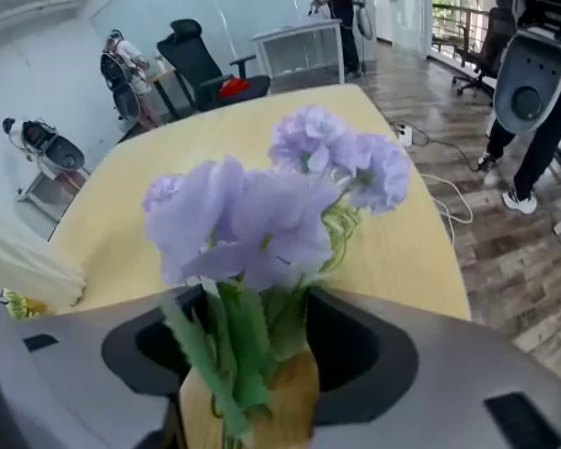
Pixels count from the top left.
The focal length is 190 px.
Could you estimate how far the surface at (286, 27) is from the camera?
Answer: 140.8 centimetres
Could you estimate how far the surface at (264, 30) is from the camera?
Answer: 190.5 centimetres
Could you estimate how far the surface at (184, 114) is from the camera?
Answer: 248.8 centimetres
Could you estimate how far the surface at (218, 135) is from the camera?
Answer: 27.3 centimetres
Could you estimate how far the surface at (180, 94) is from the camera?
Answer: 255.1 centimetres
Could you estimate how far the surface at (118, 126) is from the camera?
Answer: 245.0 centimetres
